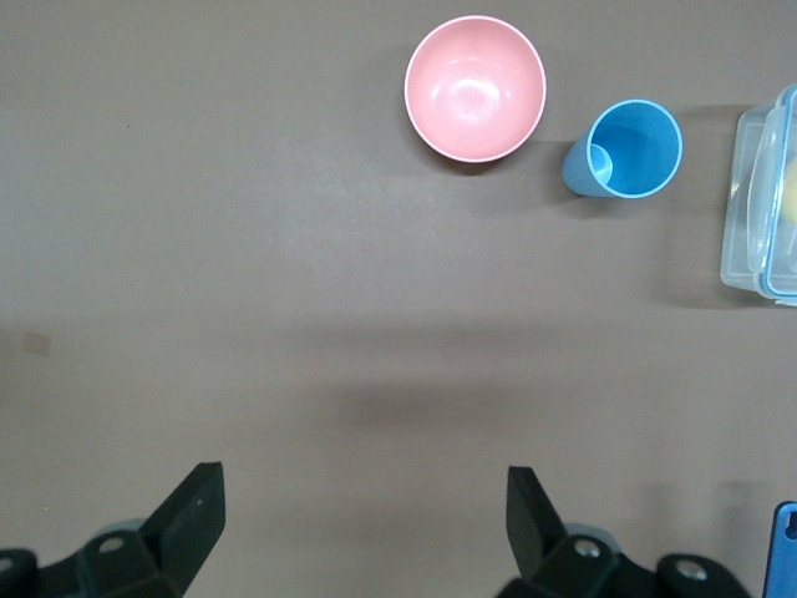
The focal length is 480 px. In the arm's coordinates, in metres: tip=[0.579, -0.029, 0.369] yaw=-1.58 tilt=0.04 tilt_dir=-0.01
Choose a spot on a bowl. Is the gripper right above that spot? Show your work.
Bowl: at (475, 81)
Spot straight below the gripper: (388, 329)
Gap right in the picture ≈ 0.091 m
Gap up in the picture ≈ 0.258 m
Picture right, in the arm's axes = (cos(yaw), sin(yaw)) = (cos(-1.58), sin(-1.58)) = (-0.009, -1.000)
Picture up, in the arm's axes = (-sin(yaw), cos(yaw)) = (1.000, -0.009)
Move = gap right × picture right + gap up × picture up = 0.091 × (-0.009, -1.000) + 0.258 × (1.000, -0.009) = (0.257, -0.093) m
New position = tip + move = (0.579, -0.029) + (0.257, -0.093) = (0.836, -0.122) m
Length of the move = √(0.257² + (-0.093)²) = 0.273 m
Lined up (within 0.02 m)? 0.273 ≥ 0.02, so no
